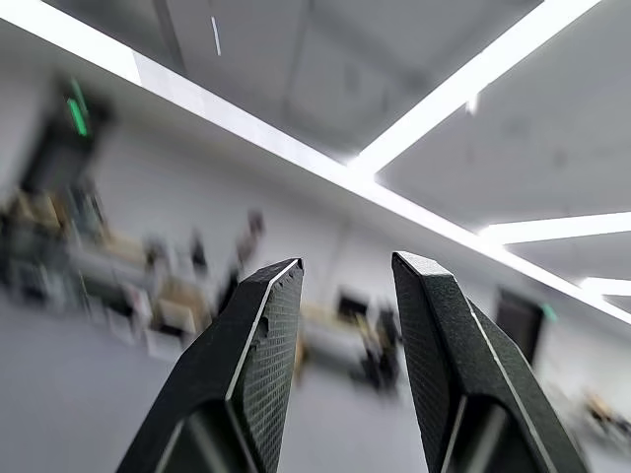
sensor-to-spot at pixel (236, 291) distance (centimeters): 7.2
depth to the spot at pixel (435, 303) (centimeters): 6.5
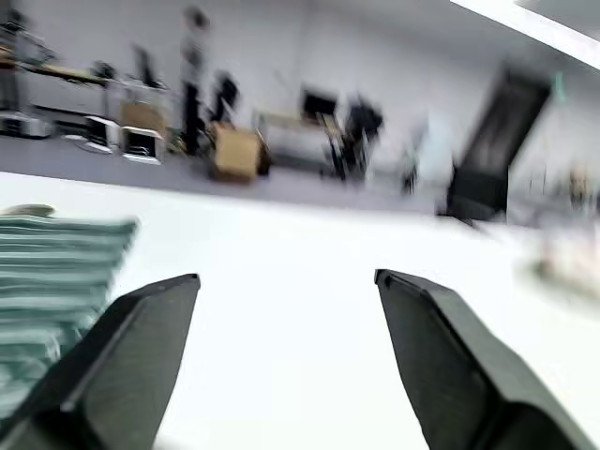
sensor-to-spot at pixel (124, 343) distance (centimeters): 6.1
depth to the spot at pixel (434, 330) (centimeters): 6.5
